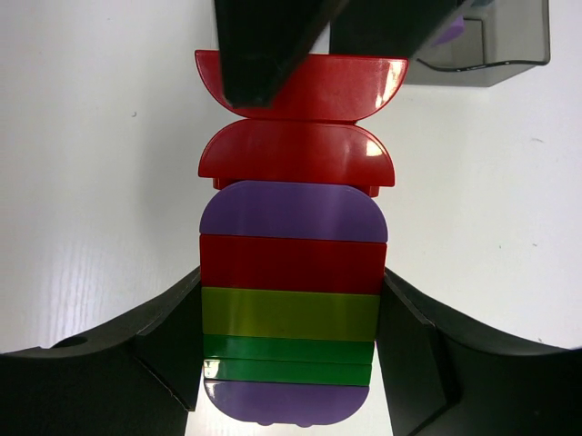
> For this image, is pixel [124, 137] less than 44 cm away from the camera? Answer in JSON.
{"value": true}
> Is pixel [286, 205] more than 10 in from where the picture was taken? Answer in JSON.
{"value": false}
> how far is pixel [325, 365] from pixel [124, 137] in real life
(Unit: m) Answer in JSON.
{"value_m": 0.249}
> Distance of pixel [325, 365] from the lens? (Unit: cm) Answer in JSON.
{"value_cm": 12.9}
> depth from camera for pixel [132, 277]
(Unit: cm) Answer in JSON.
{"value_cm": 28.9}
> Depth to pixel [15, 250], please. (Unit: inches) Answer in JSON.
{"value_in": 10.7}
